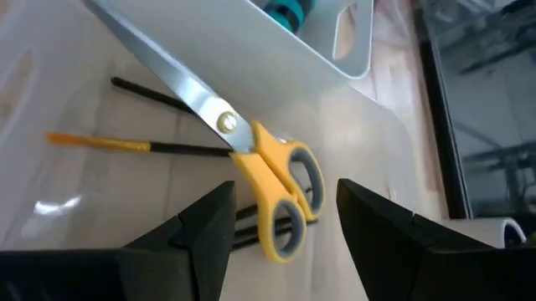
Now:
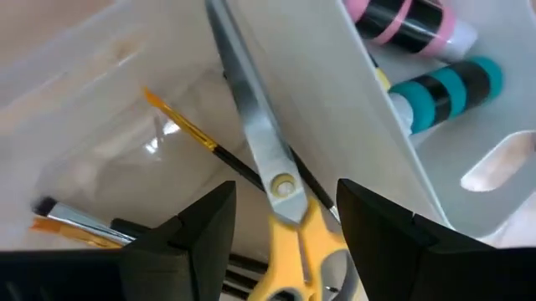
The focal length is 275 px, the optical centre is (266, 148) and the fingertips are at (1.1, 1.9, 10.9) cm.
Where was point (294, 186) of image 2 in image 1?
[235, 118]
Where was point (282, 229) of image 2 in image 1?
[249, 157]
